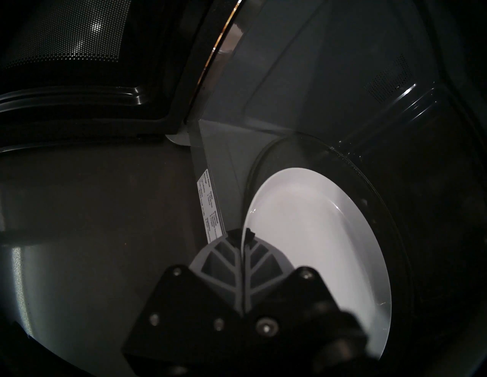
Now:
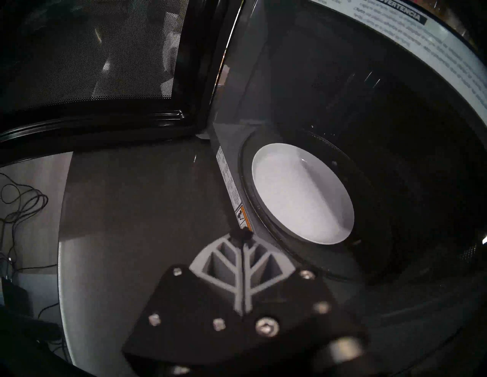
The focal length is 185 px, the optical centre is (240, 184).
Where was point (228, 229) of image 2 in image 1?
hidden
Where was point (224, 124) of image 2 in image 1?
[219, 124]
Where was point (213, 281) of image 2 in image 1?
on the gripper
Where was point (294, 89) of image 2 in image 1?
[342, 88]
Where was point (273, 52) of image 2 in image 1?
[339, 16]
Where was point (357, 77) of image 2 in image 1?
[415, 92]
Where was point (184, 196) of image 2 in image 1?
[126, 269]
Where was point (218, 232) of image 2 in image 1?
hidden
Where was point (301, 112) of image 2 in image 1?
[335, 122]
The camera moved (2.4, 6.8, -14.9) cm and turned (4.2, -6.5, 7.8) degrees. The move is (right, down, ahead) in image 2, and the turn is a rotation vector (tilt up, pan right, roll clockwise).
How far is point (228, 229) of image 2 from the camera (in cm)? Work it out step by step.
Match in image 1: hidden, so can't triangulate
Depth by eye: about 27.5 cm
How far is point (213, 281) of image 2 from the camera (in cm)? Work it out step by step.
Match in image 1: it moves with the camera, so can't triangulate
Depth by eye: about 7.2 cm
